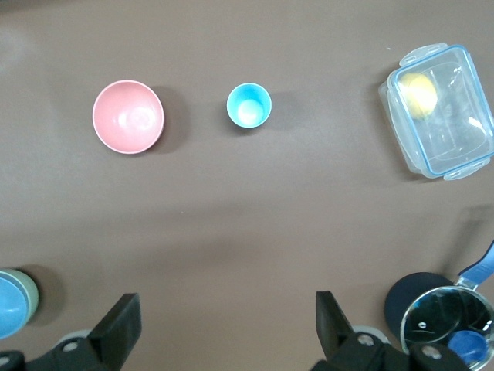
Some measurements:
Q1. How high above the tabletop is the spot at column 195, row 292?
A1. Approx. 0.0 centimeters

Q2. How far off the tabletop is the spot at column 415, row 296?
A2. Approx. 7.4 centimeters

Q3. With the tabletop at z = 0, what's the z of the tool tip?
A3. Approx. 44.2 centimeters

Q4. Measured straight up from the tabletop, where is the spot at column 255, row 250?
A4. Approx. 0.0 centimeters

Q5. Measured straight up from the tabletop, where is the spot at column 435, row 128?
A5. Approx. 2.9 centimeters

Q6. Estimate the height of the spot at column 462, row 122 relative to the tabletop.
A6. Approx. 3.1 centimeters

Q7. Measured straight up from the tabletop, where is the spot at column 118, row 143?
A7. Approx. 2.0 centimeters

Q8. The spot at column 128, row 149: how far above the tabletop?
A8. Approx. 2.2 centimeters

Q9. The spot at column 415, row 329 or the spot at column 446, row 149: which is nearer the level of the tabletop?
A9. The spot at column 446, row 149

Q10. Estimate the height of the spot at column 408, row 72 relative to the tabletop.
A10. Approx. 3.4 centimeters

